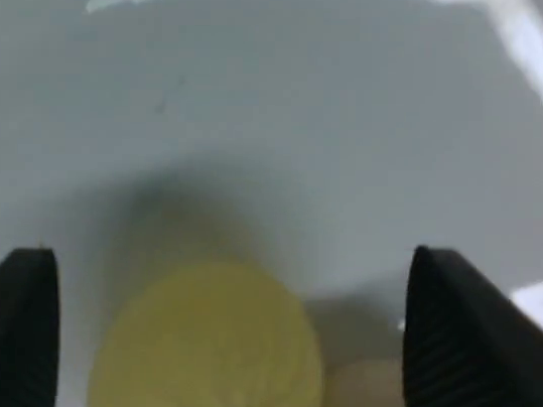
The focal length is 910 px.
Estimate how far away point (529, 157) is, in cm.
22.6
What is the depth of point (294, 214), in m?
0.220
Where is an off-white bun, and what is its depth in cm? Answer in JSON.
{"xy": [362, 393], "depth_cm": 21.4}
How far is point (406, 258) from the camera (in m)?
0.228
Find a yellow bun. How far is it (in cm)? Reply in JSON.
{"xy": [206, 359], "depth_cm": 18.7}
